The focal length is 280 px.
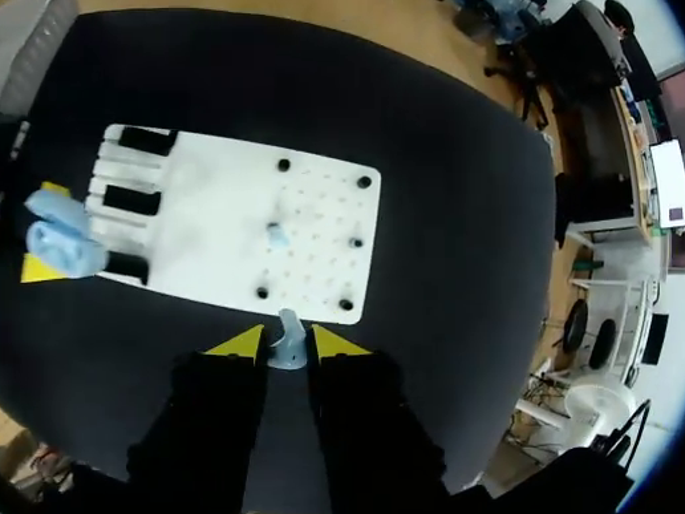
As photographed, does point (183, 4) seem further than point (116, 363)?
Yes

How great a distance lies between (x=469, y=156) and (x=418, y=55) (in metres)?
1.226

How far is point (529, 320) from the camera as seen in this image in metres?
0.369

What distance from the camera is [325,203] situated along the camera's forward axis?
10.55 inches

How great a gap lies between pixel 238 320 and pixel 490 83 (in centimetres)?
179.5

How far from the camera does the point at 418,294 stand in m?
0.305

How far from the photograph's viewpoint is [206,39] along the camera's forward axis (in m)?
0.226

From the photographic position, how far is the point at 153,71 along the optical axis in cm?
21.0

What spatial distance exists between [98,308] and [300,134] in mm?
282

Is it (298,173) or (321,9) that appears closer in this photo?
(298,173)

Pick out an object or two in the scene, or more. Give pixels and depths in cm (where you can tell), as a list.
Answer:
- small light blue earbud (287, 348)
- board (317, 257): 26.7 cm

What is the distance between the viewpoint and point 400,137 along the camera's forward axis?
0.966 feet

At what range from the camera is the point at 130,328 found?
21.8 centimetres

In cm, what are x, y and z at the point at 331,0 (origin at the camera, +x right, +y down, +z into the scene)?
(0.6, -131.4, 100.6)

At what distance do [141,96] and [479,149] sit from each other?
0.425 meters

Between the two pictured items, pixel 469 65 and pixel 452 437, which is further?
pixel 469 65

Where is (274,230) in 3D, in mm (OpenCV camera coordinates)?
(-57, -22, 229)

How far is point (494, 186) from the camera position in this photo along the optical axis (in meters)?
0.338
